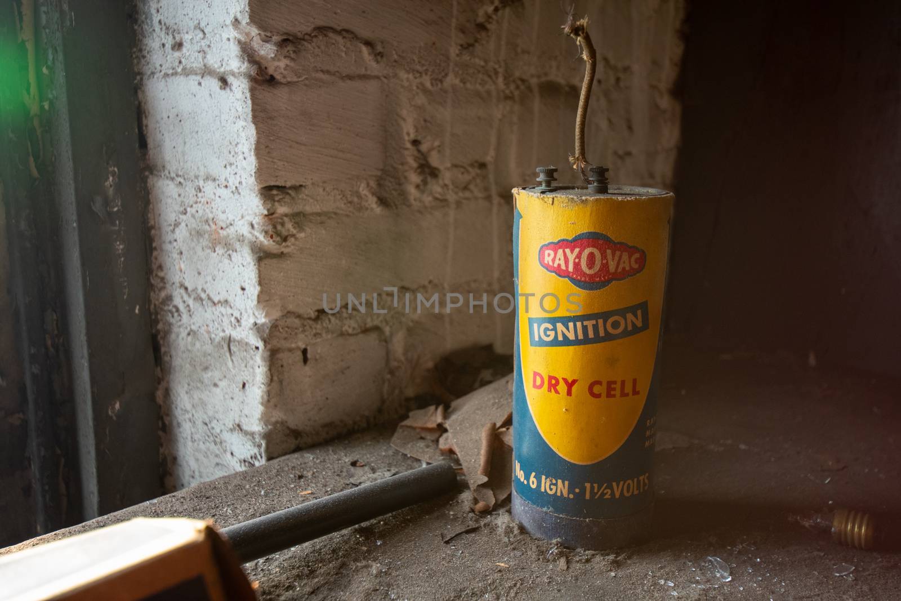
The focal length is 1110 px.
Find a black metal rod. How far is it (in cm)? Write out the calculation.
Pixel: (339, 512)
Edge pixels: (232, 546), (456, 472)
Apparent size = √((456 - 232)² + (546 - 472)²) = 236 px
True size ≈ 10.4 cm
Distance from the camera = focal length × true size / apparent size = 1110 × 10.4 / 236 = 48.9 cm
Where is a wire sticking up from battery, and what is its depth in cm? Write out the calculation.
Pixel: (585, 94)
Edge pixels: (573, 6), (585, 183)
Apparent size = √((585 - 573)² + (183 - 6)²) = 177 px
True size ≈ 7.6 cm
Distance from the camera = focal length × true size / apparent size = 1110 × 7.6 / 177 = 47.7 cm
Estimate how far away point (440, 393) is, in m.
0.64
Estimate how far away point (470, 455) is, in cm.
55.2
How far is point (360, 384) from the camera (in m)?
0.60
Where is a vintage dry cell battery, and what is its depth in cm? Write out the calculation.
Pixel: (588, 357)
Edge pixels: (582, 546), (596, 168)
Apparent size = √((596 - 582)² + (546 - 168)²) = 378 px
True size ≈ 16.1 cm
Distance from the camera = focal length × true size / apparent size = 1110 × 16.1 / 378 = 47.3 cm
